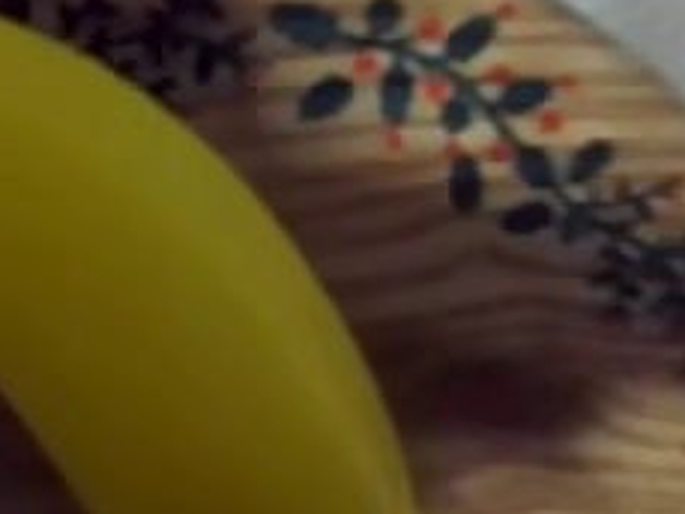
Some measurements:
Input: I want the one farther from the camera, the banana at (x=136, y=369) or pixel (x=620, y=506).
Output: pixel (x=620, y=506)
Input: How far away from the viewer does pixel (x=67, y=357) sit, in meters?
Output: 0.099
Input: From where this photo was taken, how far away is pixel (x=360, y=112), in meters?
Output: 0.152
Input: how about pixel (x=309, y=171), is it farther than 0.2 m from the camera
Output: no
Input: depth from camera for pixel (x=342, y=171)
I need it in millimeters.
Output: 154
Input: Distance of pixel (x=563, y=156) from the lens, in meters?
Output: 0.159
